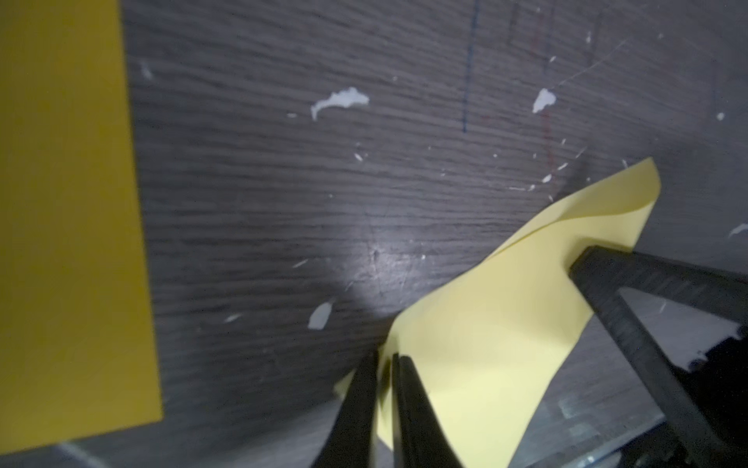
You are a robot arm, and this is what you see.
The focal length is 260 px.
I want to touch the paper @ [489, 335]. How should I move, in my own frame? right: 4.4 centimetres, then up: 0.2 centimetres, then forward: 1.4 centimetres
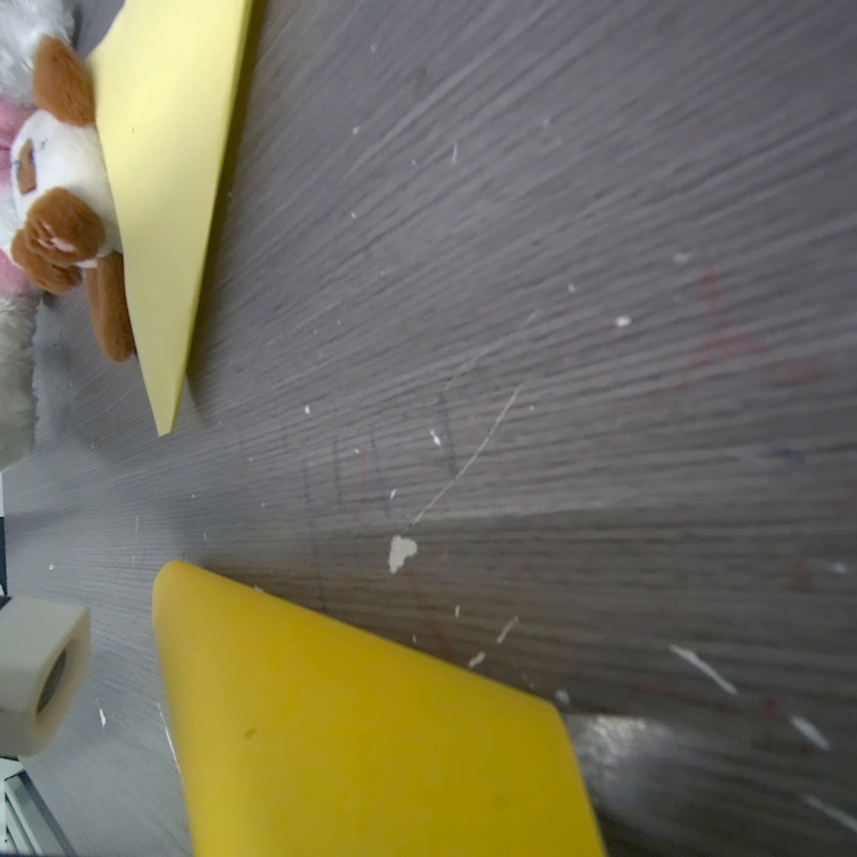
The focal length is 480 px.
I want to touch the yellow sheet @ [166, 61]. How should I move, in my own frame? left: 10.4 centimetres, then up: 12.1 centimetres, then forward: 13.4 centimetres
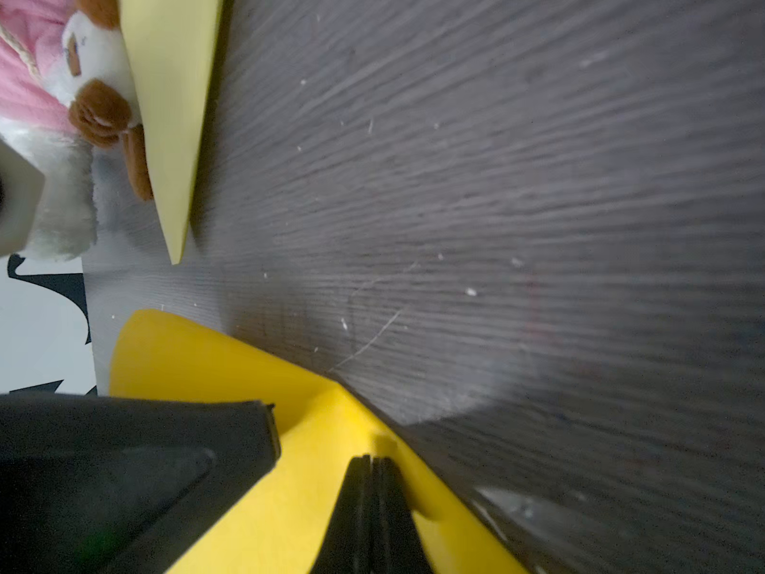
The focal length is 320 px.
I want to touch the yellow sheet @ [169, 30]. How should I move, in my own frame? left: 9.8 centimetres, then up: 12.2 centimetres, then forward: 11.9 centimetres
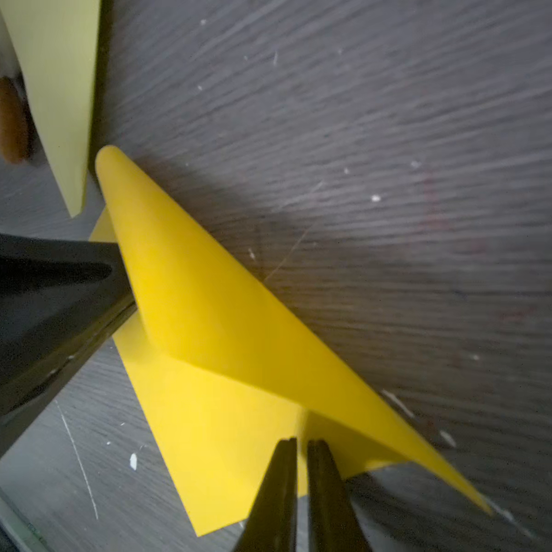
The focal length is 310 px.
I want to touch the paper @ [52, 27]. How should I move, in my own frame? left: 11.4 centimetres, then up: 12.0 centimetres, then forward: 10.4 centimetres
